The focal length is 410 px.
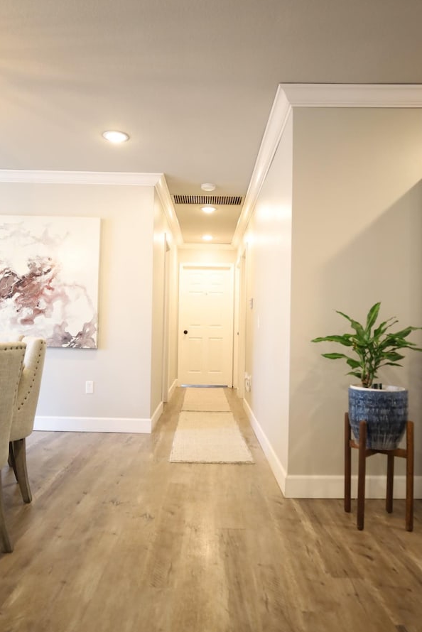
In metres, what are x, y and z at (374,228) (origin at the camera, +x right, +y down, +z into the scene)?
(0.95, -0.51, 2.40)

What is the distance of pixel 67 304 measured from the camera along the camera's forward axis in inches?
148

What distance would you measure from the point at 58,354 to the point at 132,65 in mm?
2485

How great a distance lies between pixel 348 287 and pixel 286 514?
4.24 ft

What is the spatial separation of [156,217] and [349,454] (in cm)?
282

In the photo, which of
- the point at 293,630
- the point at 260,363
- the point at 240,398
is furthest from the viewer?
the point at 240,398

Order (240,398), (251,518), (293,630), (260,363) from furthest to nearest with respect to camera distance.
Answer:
(240,398) → (260,363) → (251,518) → (293,630)

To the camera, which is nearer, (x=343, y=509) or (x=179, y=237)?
(x=343, y=509)

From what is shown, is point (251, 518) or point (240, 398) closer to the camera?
point (251, 518)

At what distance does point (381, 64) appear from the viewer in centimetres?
221

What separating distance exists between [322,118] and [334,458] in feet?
6.49

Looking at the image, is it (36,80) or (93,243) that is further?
(93,243)

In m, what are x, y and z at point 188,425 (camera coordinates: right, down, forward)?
(-0.22, 1.09, 4.08)

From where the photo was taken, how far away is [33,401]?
237 cm

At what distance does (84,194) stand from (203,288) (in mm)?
3334

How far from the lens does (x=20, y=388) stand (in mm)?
2244

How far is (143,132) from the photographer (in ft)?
9.82

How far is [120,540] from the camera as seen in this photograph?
6.07ft

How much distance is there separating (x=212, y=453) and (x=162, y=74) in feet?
8.40

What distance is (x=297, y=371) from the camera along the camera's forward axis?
94.2 inches

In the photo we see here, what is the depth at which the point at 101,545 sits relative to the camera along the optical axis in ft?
5.90

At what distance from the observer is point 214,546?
5.96 ft

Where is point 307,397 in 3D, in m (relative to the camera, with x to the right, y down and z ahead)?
(0.56, 0.47, 2.38)
